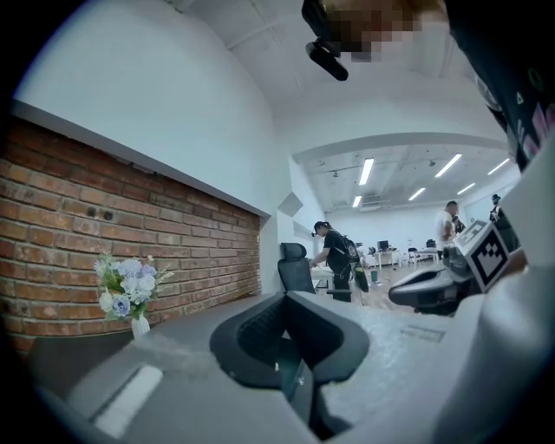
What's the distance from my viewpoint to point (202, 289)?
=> 0.61 metres
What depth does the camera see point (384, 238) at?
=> 4.44 metres
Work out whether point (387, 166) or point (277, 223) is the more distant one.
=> point (387, 166)
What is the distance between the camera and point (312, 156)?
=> 1.35 metres
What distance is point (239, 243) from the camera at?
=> 0.94 metres
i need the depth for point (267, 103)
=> 1.38 metres
